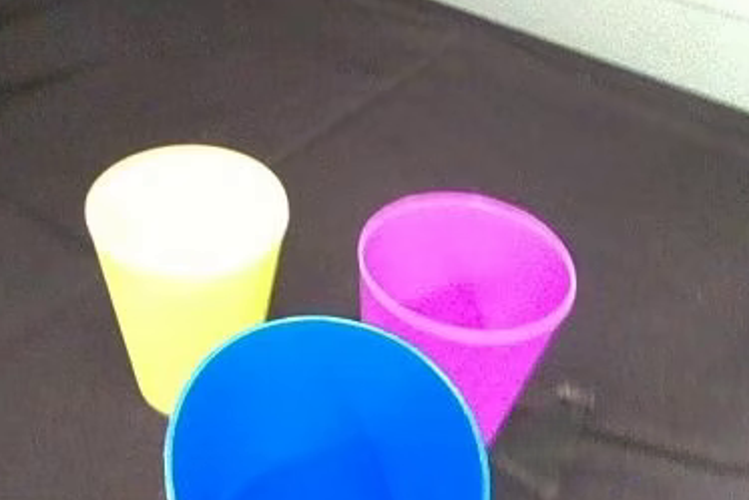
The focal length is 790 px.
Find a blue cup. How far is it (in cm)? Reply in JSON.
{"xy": [328, 482], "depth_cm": 18.7}
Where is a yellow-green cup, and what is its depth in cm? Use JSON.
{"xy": [185, 219], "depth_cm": 27.5}
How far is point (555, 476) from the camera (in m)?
0.276
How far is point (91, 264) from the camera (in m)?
0.352
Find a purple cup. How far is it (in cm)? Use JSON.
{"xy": [466, 276], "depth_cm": 27.2}
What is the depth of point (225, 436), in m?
0.174
